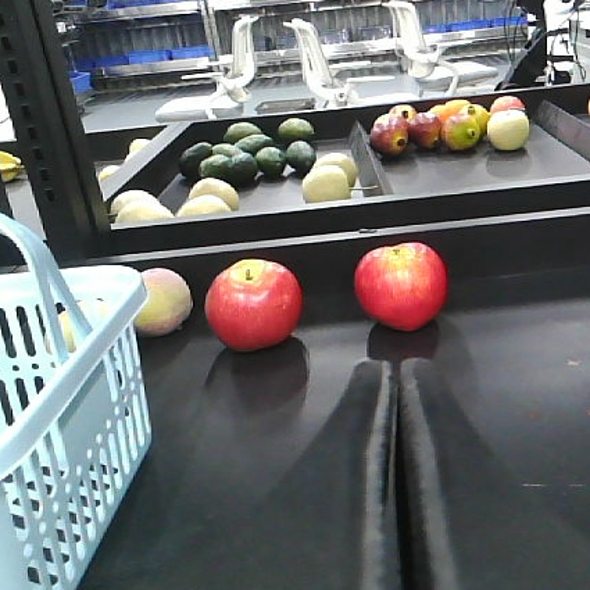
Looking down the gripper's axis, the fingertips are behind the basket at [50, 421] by 0.224 metres.
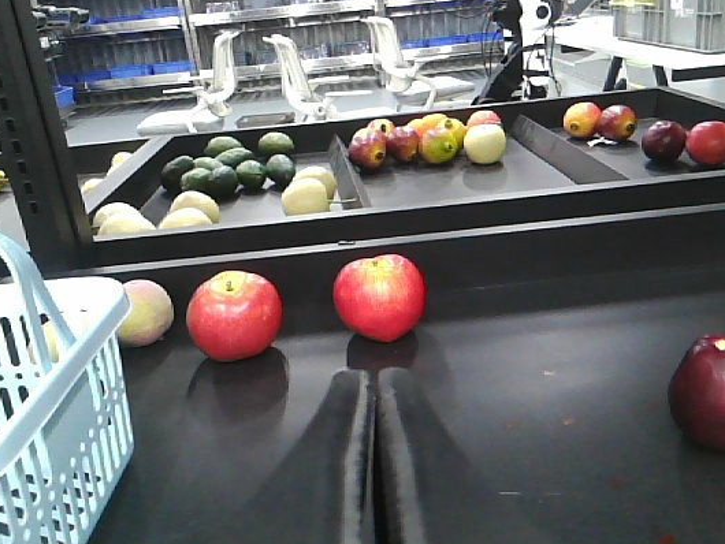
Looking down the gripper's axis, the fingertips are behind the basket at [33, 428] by 0.223 metres.
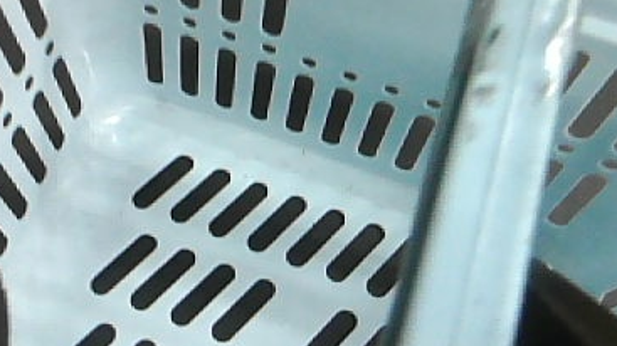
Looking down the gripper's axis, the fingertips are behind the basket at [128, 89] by 0.255 metres.
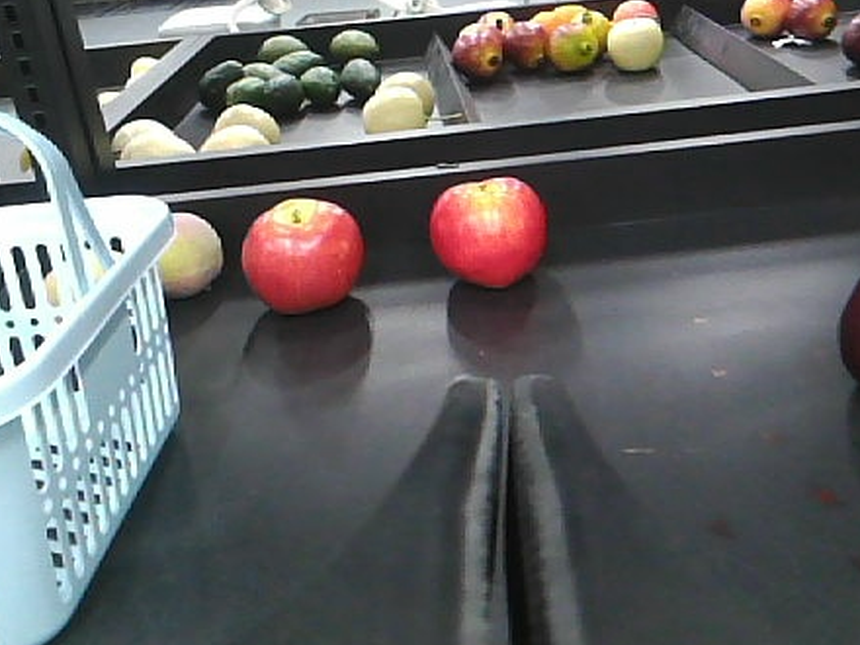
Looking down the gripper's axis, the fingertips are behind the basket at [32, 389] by 0.273 metres.
